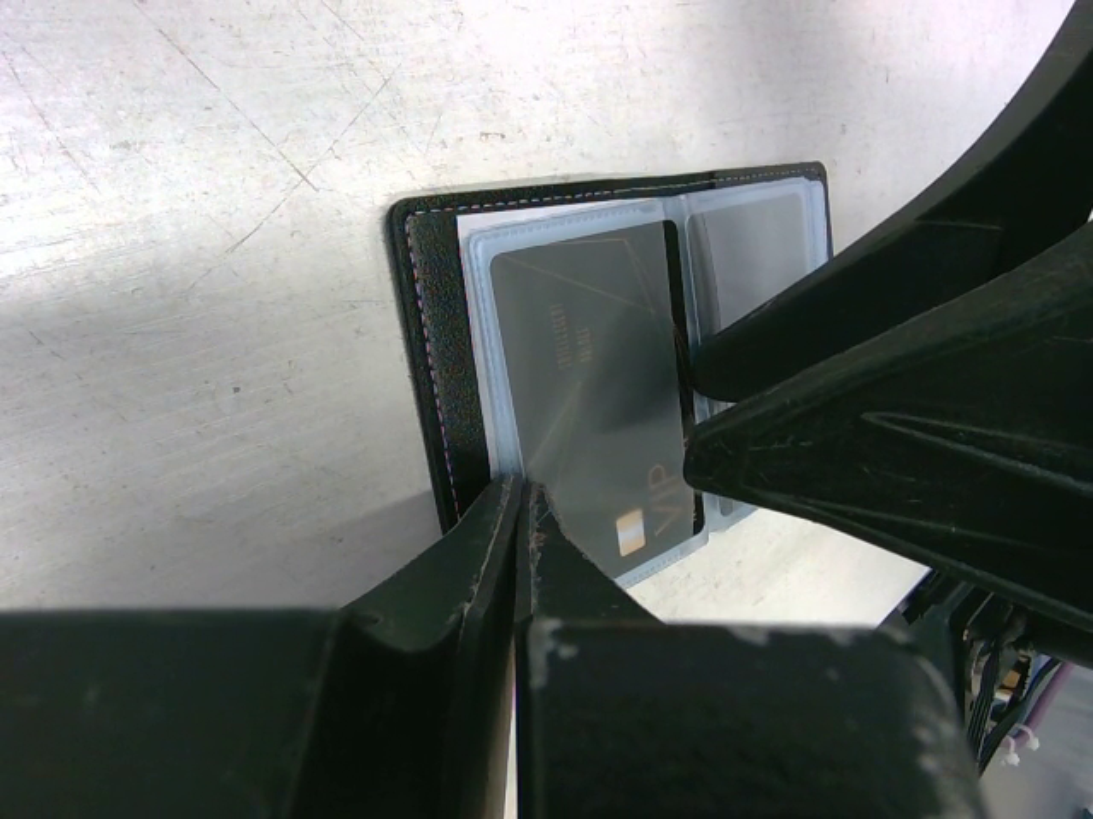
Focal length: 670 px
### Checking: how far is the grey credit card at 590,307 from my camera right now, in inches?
6.3

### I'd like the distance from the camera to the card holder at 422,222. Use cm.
13.4

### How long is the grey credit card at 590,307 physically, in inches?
3.3

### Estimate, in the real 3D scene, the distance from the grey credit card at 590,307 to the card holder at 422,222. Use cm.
4.5

